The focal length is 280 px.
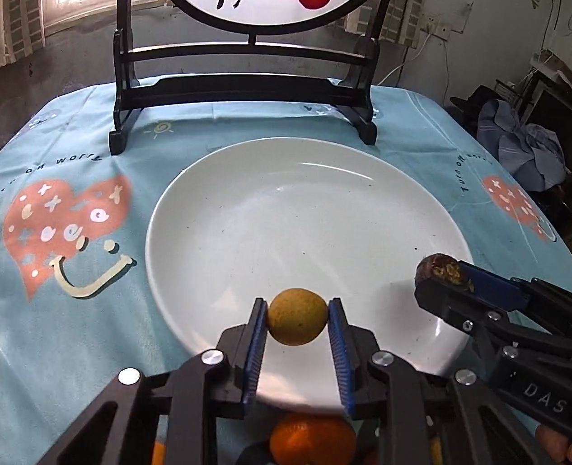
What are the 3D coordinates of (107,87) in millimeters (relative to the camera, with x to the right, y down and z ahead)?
(-358, -286, 413)

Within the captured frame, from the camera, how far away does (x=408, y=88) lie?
988 mm

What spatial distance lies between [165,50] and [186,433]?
0.381 m

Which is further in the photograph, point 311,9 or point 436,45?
point 436,45

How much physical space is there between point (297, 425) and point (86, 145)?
0.377 metres

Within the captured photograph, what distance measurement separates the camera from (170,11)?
636 millimetres

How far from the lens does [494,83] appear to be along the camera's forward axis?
3.157ft

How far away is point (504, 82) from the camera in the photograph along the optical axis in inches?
37.01

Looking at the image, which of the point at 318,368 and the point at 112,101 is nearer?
the point at 318,368

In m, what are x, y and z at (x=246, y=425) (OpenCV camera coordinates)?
(-0.024, 0.111, 0.131)

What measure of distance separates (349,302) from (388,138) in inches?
11.54

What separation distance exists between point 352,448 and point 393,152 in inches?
14.16

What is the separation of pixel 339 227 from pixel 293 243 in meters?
0.048

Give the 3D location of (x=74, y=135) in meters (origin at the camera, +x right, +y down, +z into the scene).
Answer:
(-0.307, -0.140, 0.297)

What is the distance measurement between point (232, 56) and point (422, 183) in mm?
824

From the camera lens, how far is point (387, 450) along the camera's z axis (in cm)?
4.5

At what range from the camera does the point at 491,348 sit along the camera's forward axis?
0.262ft

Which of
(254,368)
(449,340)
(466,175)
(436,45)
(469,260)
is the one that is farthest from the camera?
(436,45)

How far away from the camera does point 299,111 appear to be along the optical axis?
0.412 m

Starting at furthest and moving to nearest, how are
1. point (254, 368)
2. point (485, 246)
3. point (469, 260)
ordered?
1. point (485, 246)
2. point (469, 260)
3. point (254, 368)

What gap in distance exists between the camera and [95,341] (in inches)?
5.67

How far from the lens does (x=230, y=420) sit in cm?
13.1

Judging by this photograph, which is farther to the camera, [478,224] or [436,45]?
[436,45]
